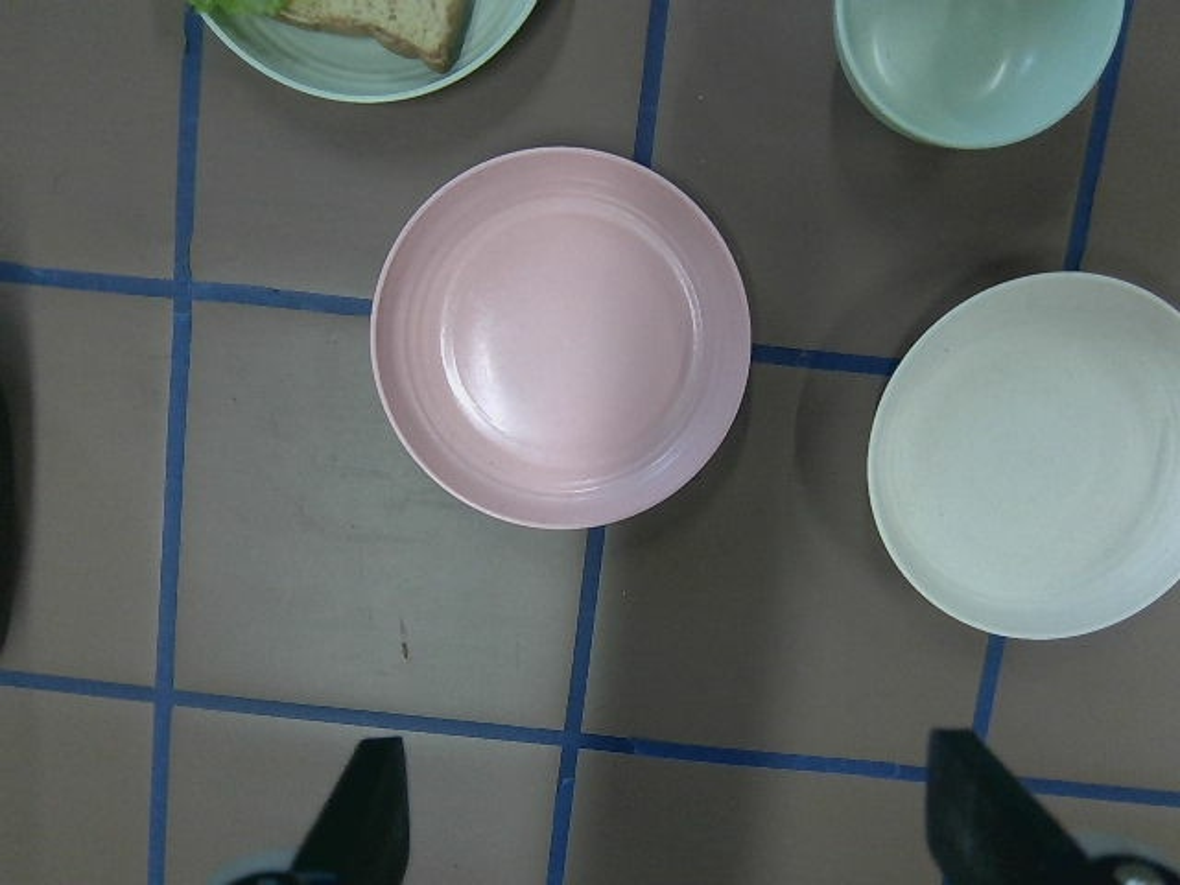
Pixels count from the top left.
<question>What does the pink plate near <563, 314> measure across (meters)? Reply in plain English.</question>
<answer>The physical width of the pink plate near <563, 314> comes out to 0.203 m.</answer>
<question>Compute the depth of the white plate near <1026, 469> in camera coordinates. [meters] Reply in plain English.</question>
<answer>Along the camera's viewing axis, the white plate near <1026, 469> is 0.481 m out.</answer>
